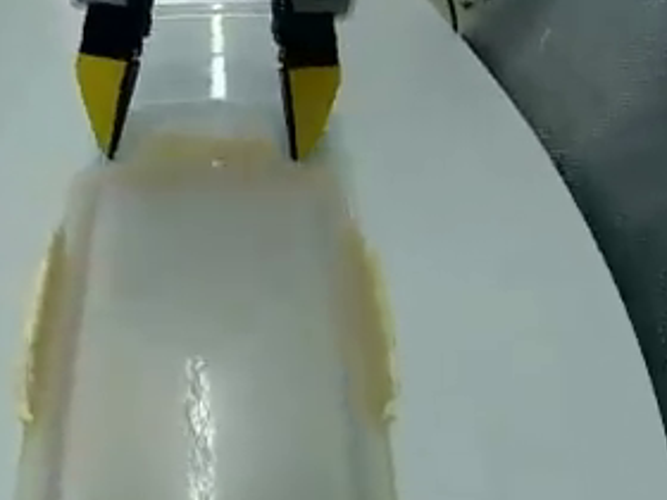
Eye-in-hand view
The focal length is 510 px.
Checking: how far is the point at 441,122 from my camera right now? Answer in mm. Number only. 281
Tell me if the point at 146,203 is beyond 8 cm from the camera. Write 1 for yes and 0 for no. 1
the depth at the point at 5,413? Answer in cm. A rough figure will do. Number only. 13
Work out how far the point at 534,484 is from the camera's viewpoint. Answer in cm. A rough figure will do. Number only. 15
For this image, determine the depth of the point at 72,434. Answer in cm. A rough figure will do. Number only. 13
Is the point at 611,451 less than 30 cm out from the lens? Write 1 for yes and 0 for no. 1
